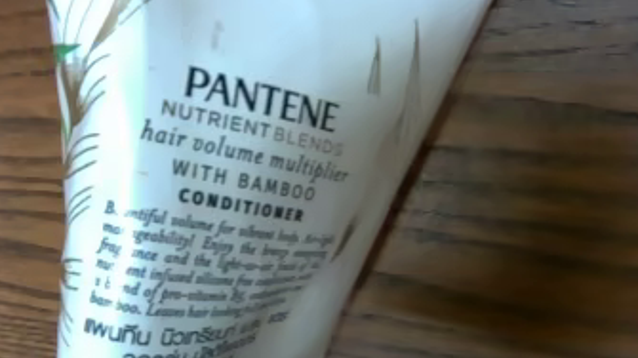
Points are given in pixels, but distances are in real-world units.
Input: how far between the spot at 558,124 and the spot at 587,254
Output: It comes to 23 mm.
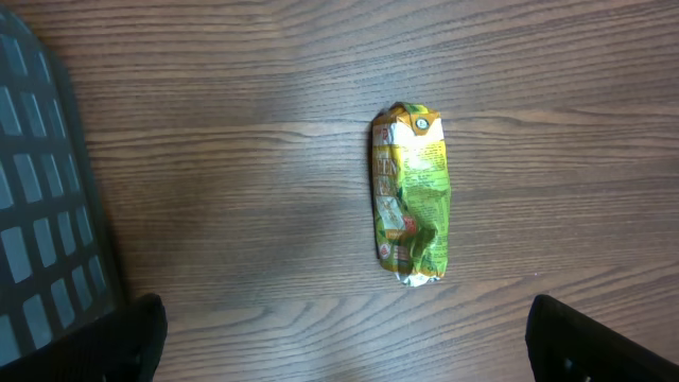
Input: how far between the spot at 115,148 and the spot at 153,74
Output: It comes to 67 mm.
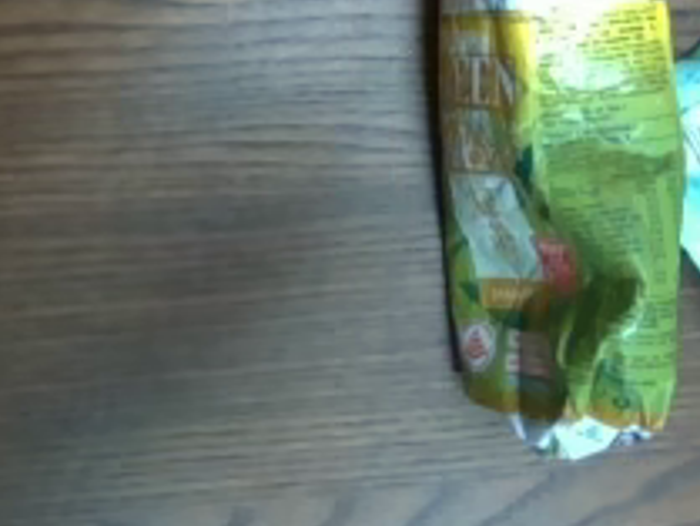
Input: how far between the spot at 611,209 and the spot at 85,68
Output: It comes to 142 mm.
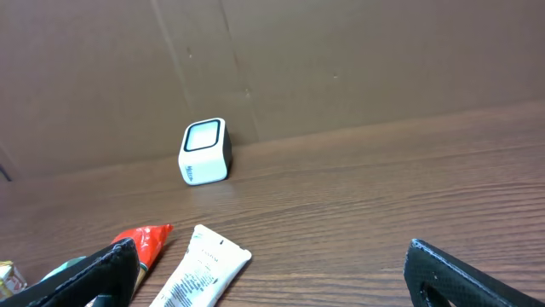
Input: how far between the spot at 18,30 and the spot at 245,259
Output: It comes to 761 mm.
